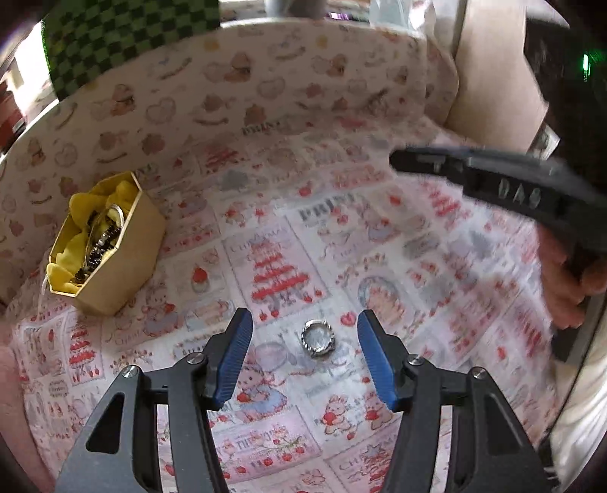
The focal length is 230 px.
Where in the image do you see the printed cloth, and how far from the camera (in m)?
[417, 288], 0.151 m

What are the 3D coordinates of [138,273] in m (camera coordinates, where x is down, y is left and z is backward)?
(0.015, 0.118, -0.137)

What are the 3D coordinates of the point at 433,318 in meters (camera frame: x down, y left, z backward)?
(0.045, -0.091, -0.140)

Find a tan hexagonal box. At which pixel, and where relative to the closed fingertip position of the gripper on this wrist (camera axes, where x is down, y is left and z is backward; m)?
[110,243], offset (-0.044, 0.163, -0.018)

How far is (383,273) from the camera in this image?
15.9 cm

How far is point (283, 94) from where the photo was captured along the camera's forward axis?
0.246 metres

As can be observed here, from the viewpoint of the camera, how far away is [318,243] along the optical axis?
0.568 feet

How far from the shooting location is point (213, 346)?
0.082 m

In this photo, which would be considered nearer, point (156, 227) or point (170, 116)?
point (156, 227)

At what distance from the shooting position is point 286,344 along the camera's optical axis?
13.5 cm

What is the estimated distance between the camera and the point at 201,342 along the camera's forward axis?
0.130m

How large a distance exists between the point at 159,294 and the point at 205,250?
0.160 ft

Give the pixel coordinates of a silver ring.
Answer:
[318,338]

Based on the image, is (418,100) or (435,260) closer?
(435,260)

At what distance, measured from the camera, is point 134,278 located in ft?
0.444

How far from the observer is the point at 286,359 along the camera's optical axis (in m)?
0.129

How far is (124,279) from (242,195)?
0.123 metres

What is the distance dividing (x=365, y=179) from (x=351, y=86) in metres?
0.182

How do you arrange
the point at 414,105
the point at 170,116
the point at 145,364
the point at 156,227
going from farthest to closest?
the point at 414,105
the point at 170,116
the point at 156,227
the point at 145,364

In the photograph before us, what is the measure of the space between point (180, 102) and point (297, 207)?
184mm
